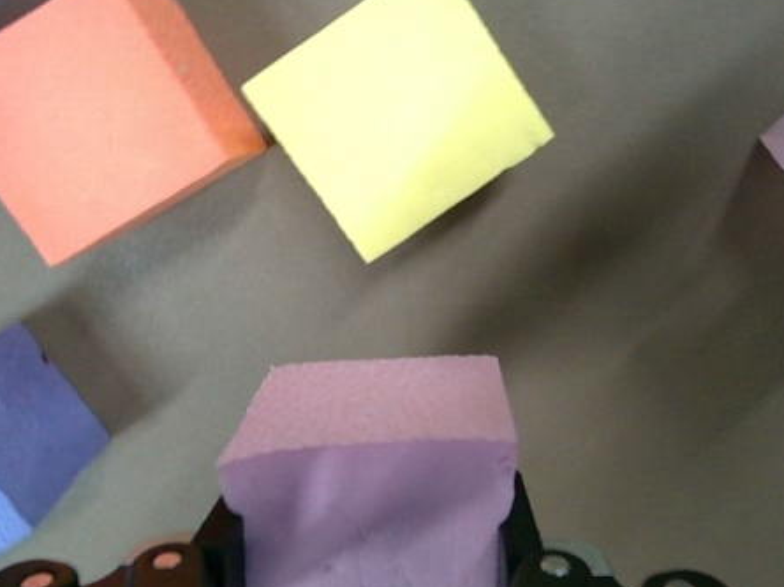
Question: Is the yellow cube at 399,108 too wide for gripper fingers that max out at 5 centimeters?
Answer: yes

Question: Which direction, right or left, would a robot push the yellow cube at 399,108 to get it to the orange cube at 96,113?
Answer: left

